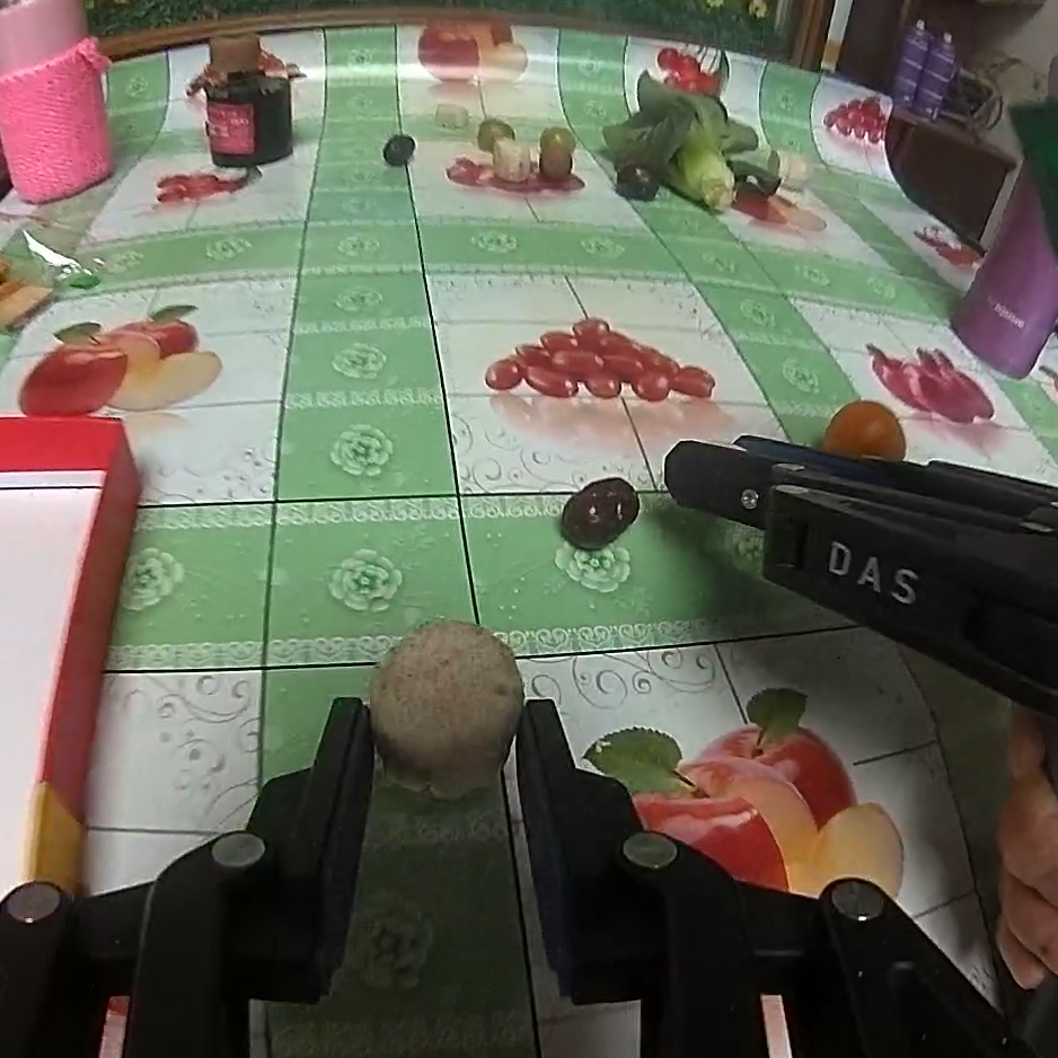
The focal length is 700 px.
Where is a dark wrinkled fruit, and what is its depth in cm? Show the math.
Pixel: (597, 512)
Edge pixels: (568, 545), (627, 482)
Apparent size = sqrt((627 - 568)**2 + (545 - 482)**2) = 86 px
Actual size ~ 2.7 cm
Depth = focal length * actual size / apparent size = 700 * 2.7 / 86 = 22.0 cm
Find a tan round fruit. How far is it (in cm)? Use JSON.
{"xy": [447, 719], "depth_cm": 10.9}
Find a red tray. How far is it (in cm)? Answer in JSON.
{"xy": [80, 634], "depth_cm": 15.4}
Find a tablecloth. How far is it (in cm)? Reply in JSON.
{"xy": [362, 318], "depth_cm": 28.0}
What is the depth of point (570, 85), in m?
0.49
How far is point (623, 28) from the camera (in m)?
1.05
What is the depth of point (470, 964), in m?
0.13
